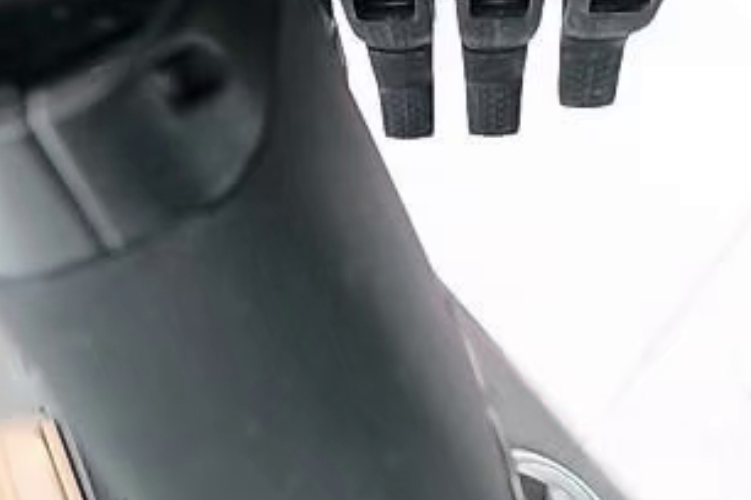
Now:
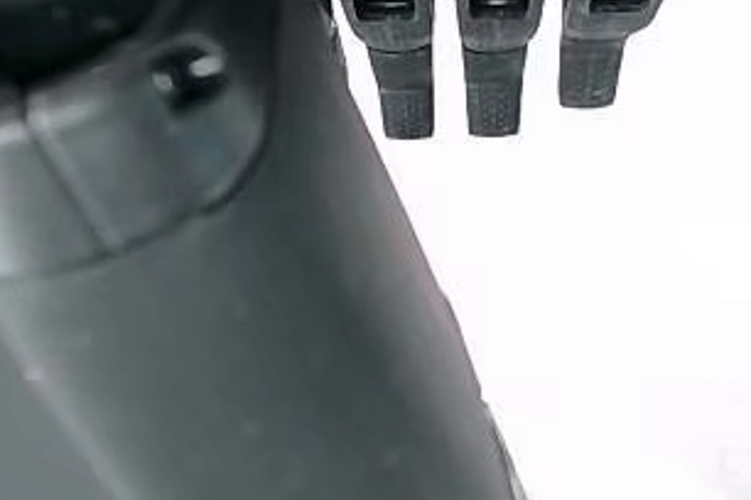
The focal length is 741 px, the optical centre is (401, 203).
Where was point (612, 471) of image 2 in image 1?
[725, 476]
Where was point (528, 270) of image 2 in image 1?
[628, 275]
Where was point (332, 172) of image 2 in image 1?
on the gripper
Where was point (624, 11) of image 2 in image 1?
on the gripper
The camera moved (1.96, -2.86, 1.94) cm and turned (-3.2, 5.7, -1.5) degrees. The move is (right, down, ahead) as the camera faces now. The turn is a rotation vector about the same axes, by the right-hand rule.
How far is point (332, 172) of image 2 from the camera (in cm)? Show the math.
Same point in image 1: it moves with the camera, so can't triangulate
Estimated depth ≈ 6.3 cm
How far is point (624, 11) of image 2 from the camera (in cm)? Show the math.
Same point in image 1: it moves with the camera, so can't triangulate
Estimated depth ≈ 12.2 cm
